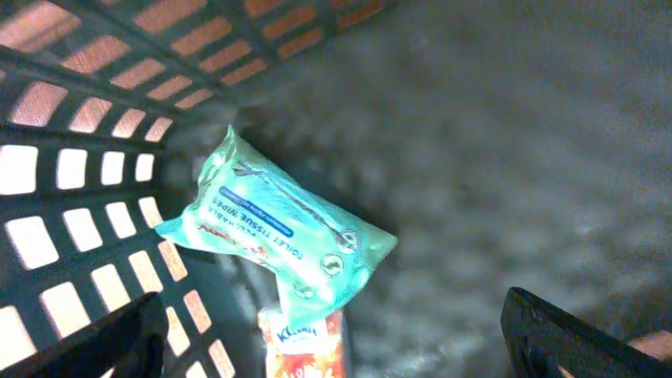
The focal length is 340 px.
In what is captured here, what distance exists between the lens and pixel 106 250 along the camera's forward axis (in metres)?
0.17

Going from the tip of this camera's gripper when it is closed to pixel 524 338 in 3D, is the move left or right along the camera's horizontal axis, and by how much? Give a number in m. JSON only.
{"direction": "right", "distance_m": 0.048}

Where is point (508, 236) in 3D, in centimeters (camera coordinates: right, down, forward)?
(10.7, 2.9, 21.1)

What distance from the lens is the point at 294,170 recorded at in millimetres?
220

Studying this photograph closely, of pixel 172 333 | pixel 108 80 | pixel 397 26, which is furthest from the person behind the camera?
pixel 397 26

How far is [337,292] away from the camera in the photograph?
0.624ft

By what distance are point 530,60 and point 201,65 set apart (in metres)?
0.19

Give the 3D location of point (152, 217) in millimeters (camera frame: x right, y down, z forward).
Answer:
(-111, 17, 205)

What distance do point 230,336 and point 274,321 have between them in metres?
0.04

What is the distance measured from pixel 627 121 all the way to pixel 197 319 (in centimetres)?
28.1

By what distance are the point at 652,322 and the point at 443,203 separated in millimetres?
142

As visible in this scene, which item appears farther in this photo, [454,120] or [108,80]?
[454,120]

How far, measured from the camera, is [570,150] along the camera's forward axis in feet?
0.67

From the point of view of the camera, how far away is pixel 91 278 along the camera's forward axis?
155 mm

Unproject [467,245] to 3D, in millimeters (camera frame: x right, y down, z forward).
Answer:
(83, 35, 214)

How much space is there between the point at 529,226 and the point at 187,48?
0.21m

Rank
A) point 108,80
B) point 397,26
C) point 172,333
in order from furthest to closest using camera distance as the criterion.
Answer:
point 397,26
point 172,333
point 108,80

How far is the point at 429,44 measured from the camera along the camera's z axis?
0.20 metres

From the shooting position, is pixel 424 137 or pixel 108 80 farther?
pixel 424 137

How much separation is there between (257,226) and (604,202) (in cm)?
20.6

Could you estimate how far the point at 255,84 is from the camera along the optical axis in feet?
0.68

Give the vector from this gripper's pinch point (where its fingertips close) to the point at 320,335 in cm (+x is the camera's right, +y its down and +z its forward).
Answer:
(-0.8, 5.2, 10.6)

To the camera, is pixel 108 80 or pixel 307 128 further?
pixel 307 128

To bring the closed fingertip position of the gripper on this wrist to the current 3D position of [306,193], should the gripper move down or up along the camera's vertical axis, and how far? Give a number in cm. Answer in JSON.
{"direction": "up", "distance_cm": 3.2}

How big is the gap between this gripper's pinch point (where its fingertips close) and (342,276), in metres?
0.10

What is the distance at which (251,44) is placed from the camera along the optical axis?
171 millimetres

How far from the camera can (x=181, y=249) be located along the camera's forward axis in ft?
0.70
